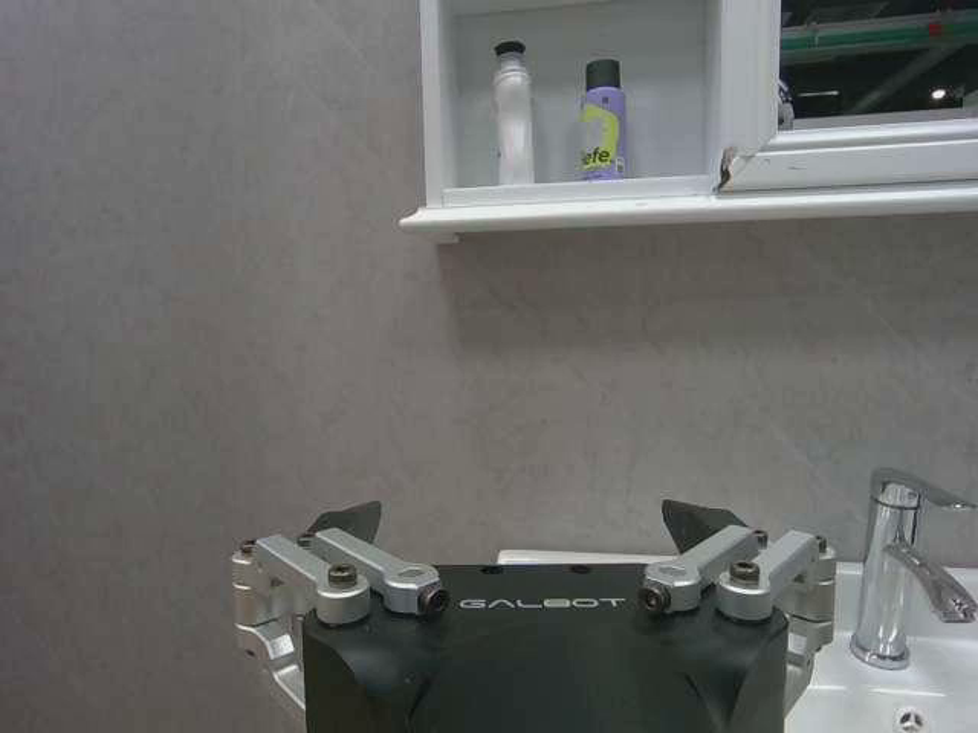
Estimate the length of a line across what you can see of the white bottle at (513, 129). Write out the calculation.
Actual size ≈ 13.6 cm
Opposite edges: (510, 41), (516, 183)
Apparent size = √((516 - 510)² + (183 - 41)²) = 142 px
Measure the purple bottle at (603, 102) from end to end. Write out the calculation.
Actual size ≈ 11.0 cm
Opposite edges: (603, 60), (603, 179)
Apparent size = 179 - 60 = 119 px
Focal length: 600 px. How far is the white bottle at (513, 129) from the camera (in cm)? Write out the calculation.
Distance from the camera = focal length · actual size / apparent size = 600 · 13.6 / 142 = 57.5 cm
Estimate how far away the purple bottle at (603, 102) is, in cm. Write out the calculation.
Distance from the camera = focal length · actual size / apparent size = 600 · 11.0 / 119 = 55.5 cm
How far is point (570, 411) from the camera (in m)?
0.680
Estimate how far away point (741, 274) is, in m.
0.626
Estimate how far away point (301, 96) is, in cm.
66.2
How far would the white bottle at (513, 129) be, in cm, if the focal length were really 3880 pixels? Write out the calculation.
Distance from the camera = focal length · actual size / apparent size = 3880 · 13.6 / 142 = 371.6 cm
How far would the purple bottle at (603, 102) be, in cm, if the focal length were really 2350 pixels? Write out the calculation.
Distance from the camera = focal length · actual size / apparent size = 2350 · 11.0 / 119 = 217.2 cm
